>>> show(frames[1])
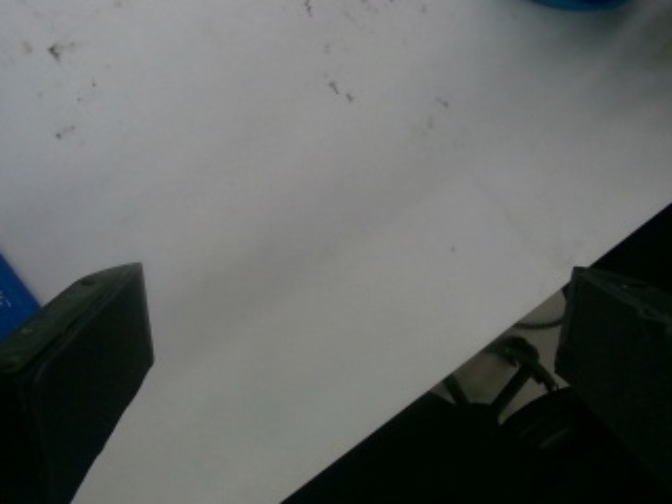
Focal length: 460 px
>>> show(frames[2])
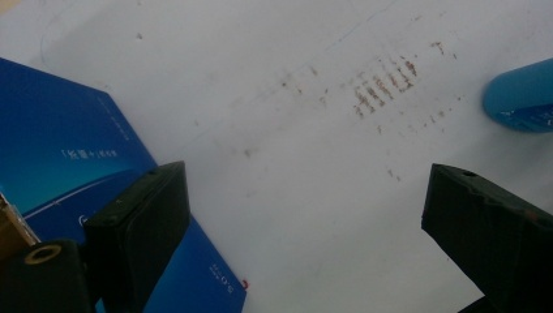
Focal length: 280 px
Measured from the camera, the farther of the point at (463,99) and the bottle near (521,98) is the point at (463,99).
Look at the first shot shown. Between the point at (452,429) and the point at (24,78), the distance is 392 mm.
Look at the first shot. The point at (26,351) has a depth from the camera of 61 mm.
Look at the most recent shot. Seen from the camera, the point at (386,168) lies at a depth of 282 mm.
